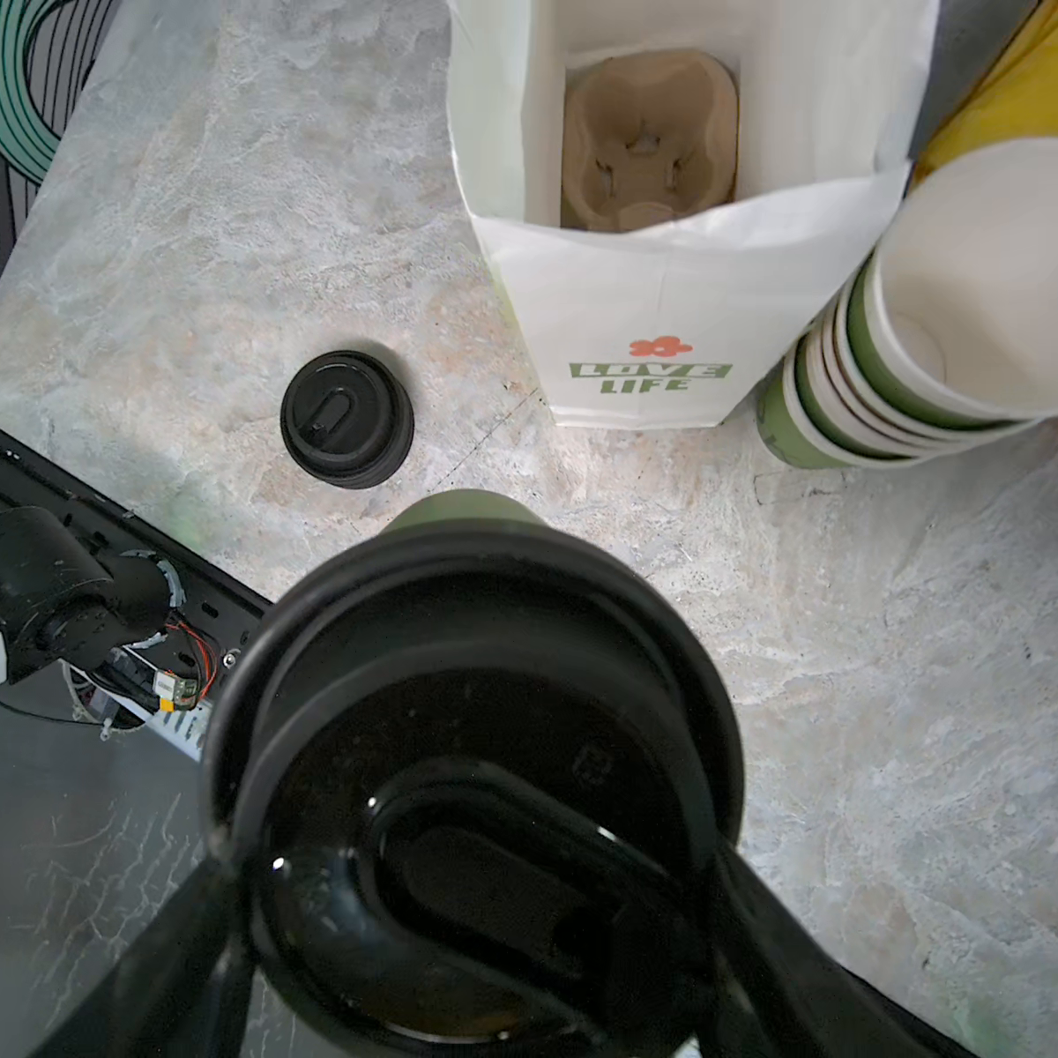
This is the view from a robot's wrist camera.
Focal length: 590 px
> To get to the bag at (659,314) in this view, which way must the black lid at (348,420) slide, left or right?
Right
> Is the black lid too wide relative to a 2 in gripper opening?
Yep
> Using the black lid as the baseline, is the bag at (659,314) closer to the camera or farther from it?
Closer
